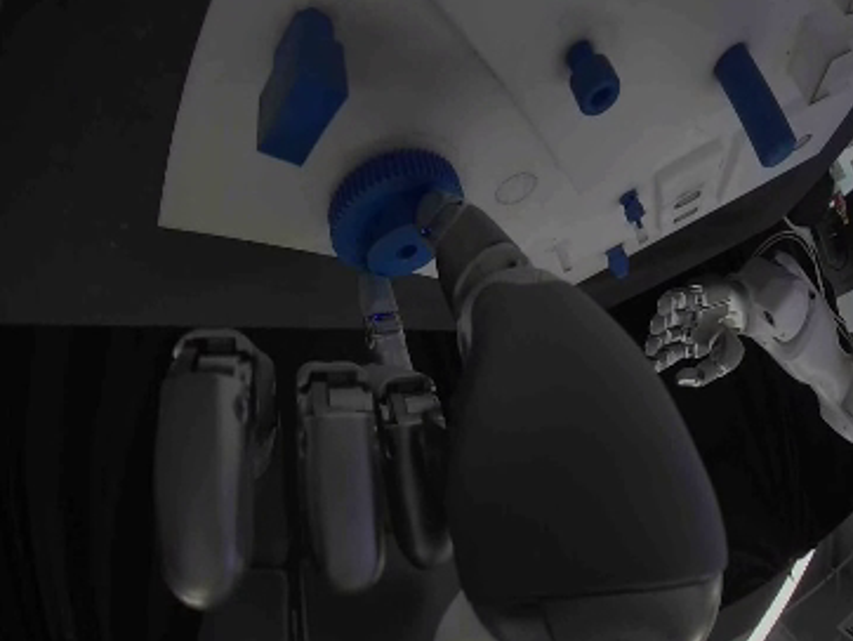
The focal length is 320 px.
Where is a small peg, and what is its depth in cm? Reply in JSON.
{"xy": [590, 76], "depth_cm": 7.4}
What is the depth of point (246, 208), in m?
0.114
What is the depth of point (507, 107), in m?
0.112
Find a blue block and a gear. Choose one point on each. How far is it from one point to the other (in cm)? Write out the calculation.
Blue block: pixel (298, 86), depth ≈ 5.2 cm
Gear: pixel (392, 208), depth ≈ 12.4 cm
Offset across the image ≈ 0.5 cm
Depth offset = 12.4 - 5.2 = 7.2 cm
Distance = sqrt(offset across the image^2 + depth offset^2) = sqrt(0.5^2 + 7.2^2) = 7.2 cm
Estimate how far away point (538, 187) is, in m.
0.175
